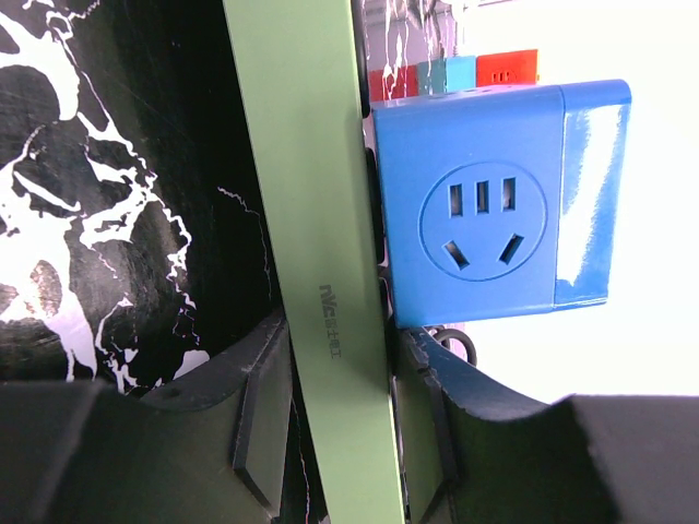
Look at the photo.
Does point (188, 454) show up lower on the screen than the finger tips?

Yes.

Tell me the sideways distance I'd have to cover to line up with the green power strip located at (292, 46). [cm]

1.2 cm to the left, roughly.

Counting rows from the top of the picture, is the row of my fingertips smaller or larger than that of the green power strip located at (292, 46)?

The row number is larger for the fingertips.

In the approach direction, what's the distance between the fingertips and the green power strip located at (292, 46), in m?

0.018 m from the fingertips.

